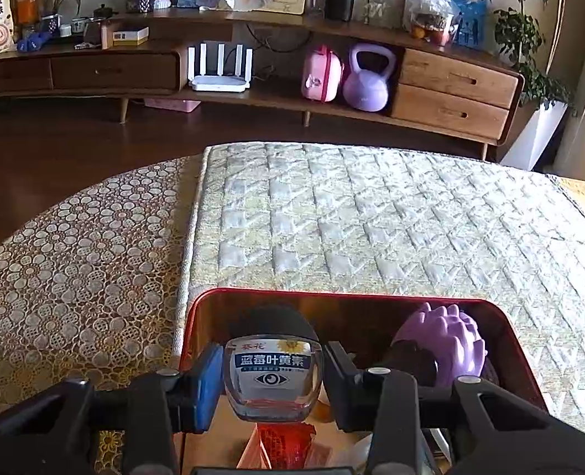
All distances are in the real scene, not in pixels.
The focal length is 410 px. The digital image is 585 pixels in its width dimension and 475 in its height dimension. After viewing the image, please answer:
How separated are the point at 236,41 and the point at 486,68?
3.362 ft

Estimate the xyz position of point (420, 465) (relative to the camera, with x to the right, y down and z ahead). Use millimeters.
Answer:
(22, 38, 61)

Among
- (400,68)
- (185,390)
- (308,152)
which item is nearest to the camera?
(185,390)

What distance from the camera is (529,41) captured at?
143.0 cm

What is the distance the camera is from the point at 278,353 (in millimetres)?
140

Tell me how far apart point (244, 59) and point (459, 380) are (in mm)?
1705

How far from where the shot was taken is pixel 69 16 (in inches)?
62.02

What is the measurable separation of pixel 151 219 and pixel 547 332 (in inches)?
14.46

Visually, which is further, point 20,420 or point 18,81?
point 18,81

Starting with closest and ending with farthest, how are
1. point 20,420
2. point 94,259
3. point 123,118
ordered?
point 20,420, point 94,259, point 123,118

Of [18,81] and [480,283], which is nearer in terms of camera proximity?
[480,283]

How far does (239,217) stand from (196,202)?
0.047 metres

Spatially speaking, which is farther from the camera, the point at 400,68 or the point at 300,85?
the point at 300,85

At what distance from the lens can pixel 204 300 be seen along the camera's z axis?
20.7cm

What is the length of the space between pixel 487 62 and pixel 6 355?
173.5 centimetres

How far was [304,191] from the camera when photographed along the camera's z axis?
0.406 metres

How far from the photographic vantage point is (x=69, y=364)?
232 mm

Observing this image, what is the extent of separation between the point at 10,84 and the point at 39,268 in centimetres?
172.4

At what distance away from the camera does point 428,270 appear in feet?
1.135

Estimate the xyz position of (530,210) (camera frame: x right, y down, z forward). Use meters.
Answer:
(0.302, -0.037, 0.463)

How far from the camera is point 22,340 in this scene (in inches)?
9.39

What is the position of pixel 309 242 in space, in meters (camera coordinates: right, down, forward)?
(0.014, 0.004, 0.356)

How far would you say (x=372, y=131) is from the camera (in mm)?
1691
